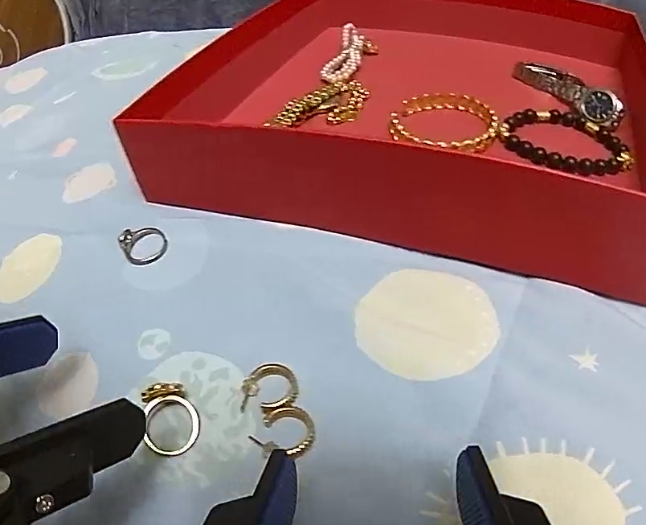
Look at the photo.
### quick check: the spot at pixel (42, 48) or the spot at pixel (296, 141) closer to cam?
spot at pixel (296, 141)

### How far is the spot at pixel (280, 33) to the spot at pixel (613, 28) in cm? Number only.
23.6

### The spot at pixel (280, 33) — depth in cm? Number only.
32.0

### Which has the lower depth value, the spot at pixel (206, 346) or the spot at pixel (613, 28)?
spot at pixel (206, 346)

### Please estimate how far the spot at pixel (296, 141) lies from the spot at pixel (79, 289). (Unit: cm) Number only.
11.7

